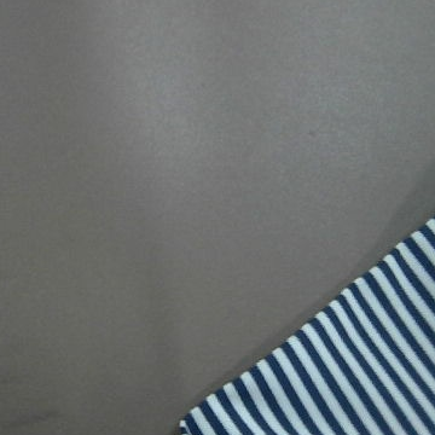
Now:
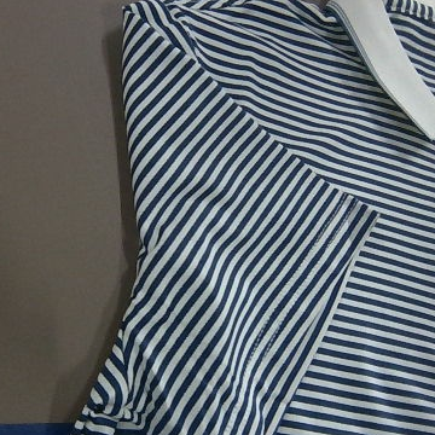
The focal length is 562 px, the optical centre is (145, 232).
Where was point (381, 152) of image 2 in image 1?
out of view
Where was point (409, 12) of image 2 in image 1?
out of view
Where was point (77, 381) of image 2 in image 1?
out of view
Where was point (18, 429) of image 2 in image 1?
out of view
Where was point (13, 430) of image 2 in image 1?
out of view
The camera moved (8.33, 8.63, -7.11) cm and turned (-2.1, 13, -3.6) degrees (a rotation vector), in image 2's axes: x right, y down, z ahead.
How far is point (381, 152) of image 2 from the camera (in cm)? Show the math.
Same point in image 1: out of view, so can't triangulate
Depth by eye ≈ 32.8 cm
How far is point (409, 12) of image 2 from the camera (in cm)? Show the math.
Same point in image 1: out of view, so can't triangulate
Depth by eye ≈ 35.5 cm
